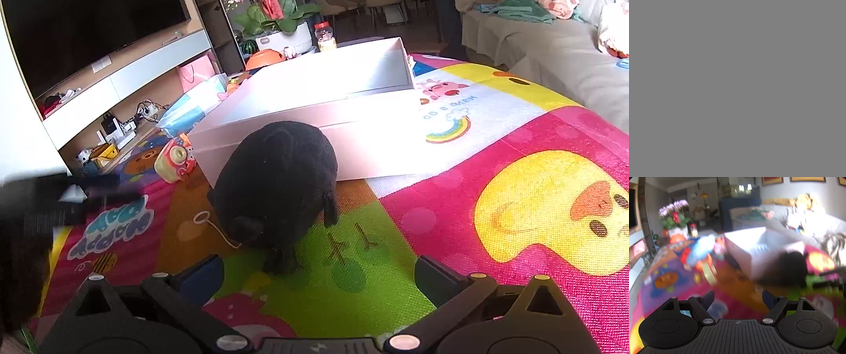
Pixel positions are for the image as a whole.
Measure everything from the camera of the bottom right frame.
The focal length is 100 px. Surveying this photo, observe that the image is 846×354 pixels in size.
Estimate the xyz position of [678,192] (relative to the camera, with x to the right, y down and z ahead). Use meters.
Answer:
(-3.010, -3.746, 3.451)

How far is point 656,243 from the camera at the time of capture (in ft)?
7.216

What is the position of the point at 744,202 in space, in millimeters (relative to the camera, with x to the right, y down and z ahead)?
(147, -1431, 1930)

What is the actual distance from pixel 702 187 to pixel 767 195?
3902mm

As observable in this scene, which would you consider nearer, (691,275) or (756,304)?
(756,304)

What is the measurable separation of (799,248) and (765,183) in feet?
7.761

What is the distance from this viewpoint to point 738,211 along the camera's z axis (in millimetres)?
1835

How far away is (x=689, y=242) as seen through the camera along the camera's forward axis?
0.482 metres

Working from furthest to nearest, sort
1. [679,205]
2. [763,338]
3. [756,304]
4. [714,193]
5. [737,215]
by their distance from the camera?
[714,193], [737,215], [679,205], [756,304], [763,338]

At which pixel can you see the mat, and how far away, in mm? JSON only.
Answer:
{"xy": [734, 286], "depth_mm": 238}

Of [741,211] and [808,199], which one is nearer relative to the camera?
[808,199]

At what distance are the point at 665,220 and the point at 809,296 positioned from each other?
1.395 meters

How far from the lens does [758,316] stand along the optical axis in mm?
166

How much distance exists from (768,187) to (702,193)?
3.800m

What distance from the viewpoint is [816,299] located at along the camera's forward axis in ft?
0.559

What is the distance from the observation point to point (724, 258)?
0.341m

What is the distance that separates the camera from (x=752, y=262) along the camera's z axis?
0.723ft

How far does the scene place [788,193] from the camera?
1.293m
